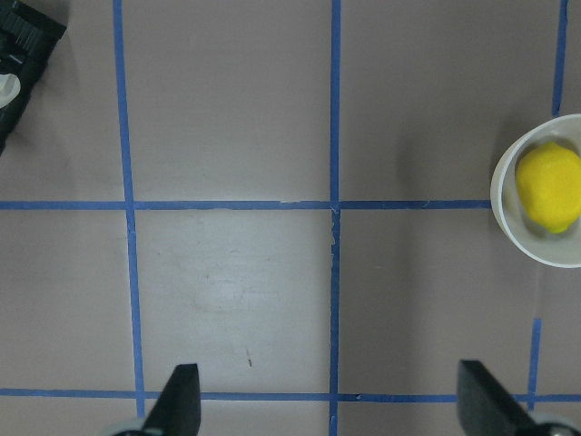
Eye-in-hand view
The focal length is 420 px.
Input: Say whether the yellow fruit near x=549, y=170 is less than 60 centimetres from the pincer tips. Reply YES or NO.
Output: YES
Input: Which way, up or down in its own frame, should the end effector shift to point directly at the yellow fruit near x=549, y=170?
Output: up
